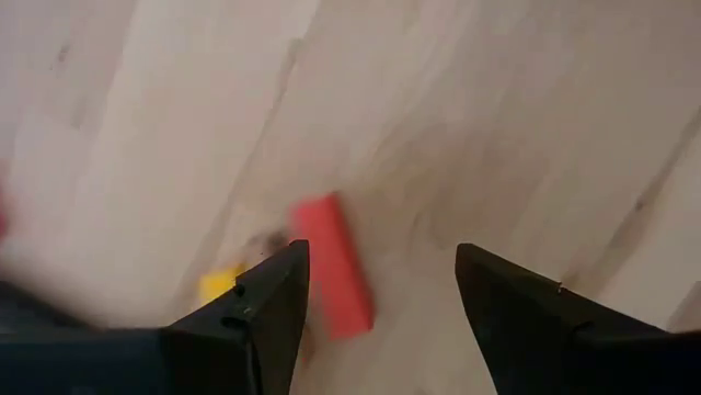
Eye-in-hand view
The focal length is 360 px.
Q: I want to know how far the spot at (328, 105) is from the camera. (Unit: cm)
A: 19.1
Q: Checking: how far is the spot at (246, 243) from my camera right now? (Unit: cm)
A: 20.7
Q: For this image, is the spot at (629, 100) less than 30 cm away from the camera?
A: yes
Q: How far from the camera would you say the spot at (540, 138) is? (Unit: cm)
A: 18.3
